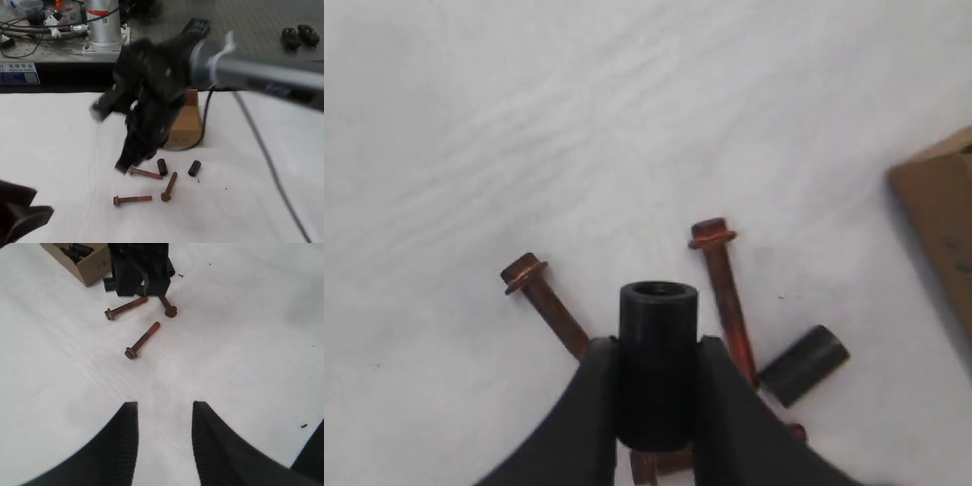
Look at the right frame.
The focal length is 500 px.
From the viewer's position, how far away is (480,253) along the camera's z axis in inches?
8.06

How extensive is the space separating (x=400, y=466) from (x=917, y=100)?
25.9 cm

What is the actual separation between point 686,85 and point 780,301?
97 millimetres

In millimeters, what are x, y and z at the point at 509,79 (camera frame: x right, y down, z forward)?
(-58, -58, 202)

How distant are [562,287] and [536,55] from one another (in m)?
0.095

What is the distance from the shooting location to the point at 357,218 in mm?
202

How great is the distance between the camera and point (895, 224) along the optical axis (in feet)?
0.662

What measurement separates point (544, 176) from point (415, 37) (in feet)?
0.246

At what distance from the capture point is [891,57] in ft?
0.649

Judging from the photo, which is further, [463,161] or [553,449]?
[463,161]

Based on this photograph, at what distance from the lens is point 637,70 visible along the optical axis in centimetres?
20.3

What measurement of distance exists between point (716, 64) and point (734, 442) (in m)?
0.159

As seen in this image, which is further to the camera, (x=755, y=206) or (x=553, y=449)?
(x=755, y=206)

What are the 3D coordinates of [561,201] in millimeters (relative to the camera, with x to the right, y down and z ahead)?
(-37, -8, 203)

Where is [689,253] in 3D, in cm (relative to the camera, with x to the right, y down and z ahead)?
(1.5, 1.3, 20.3)

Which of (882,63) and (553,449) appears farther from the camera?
(882,63)

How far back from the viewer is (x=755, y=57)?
7.78 inches

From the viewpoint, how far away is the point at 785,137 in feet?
0.652

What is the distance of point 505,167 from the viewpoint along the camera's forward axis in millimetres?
203

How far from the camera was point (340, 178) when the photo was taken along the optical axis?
201mm

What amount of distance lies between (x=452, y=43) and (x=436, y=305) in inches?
4.18
